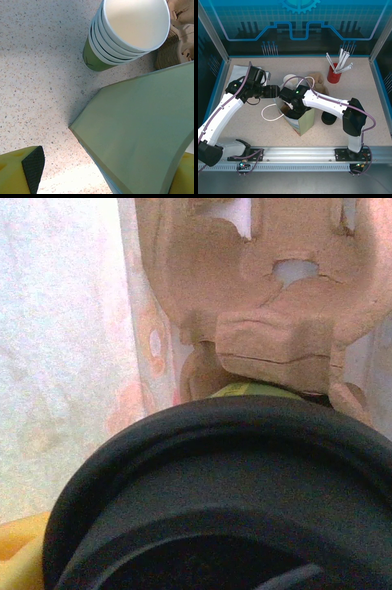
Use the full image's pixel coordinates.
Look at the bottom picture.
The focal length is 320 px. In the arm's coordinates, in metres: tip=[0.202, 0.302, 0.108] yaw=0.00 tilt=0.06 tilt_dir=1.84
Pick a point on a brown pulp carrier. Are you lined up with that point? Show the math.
Brown pulp carrier: pixel (282, 280)
Going straight down, the gripper lands at: (248, 390)
Error right in the image: about 0.016 m
Error up in the image: about 0.061 m
Image right, in the arm's axes = (cos(yaw), sin(yaw)) = (cos(0.00), sin(0.00)) = (1.000, 0.000)
Image up, in the arm's axes = (-sin(yaw), cos(yaw)) = (0.000, 1.000)
Move = error right * image right + error up * image up = 0.016 * (1.000, 0.000) + 0.061 * (0.000, 1.000) = (0.016, 0.061) m
New position = tip + move = (0.202, 0.302) + (0.016, 0.061) = (0.218, 0.363) m
Distance to move = sqrt(0.016^2 + 0.061^2) = 0.063 m
Lined up (within 0.02 m)? 0.063 >= 0.02, so no
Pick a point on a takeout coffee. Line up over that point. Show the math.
Takeout coffee: pixel (249, 476)
Going straight down, the gripper lands at: (248, 390)
Error right in the image: about 0.001 m
Error up in the image: about 0.034 m (measured in the arm's xy plane; from this camera angle, the point appears below the landing spot)
Image right, in the arm's axes = (cos(yaw), sin(yaw)) = (cos(0.00), sin(0.00)) = (1.000, 0.000)
Image up, in the arm's axes = (-sin(yaw), cos(yaw)) = (0.000, 1.000)
Move = error right * image right + error up * image up = 0.001 * (1.000, 0.000) + 0.034 * (0.000, 1.000) = (0.001, 0.034) m
New position = tip + move = (0.202, 0.302) + (0.001, 0.034) = (0.203, 0.336) m
Distance to move = sqrt(0.001^2 + 0.034^2) = 0.034 m
Lined up to begin with (within 0.02 m)? 0.034 >= 0.02, so no
